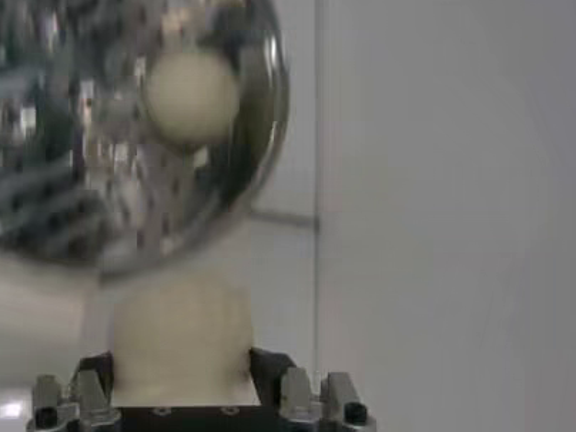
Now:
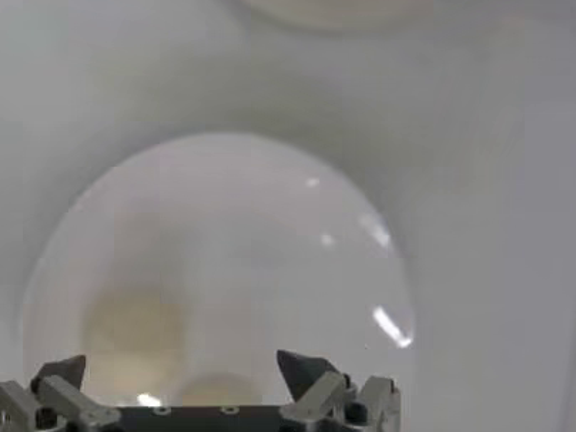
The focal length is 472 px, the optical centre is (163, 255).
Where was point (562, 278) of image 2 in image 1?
out of view
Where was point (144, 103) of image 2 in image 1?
out of view
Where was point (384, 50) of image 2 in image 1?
[118, 288]
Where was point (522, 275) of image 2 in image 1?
out of view
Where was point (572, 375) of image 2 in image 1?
out of view
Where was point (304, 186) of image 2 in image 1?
hidden
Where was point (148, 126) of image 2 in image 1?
out of view
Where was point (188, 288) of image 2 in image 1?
out of view
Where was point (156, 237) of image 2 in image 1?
out of view
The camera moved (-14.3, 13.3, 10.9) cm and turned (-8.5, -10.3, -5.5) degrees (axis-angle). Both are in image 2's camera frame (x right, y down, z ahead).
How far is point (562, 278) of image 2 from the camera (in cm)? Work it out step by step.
Same point in image 1: out of view, so can't triangulate
Depth: about 43.4 cm
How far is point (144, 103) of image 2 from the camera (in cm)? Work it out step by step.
Same point in image 1: out of view, so can't triangulate
Depth: about 36.0 cm
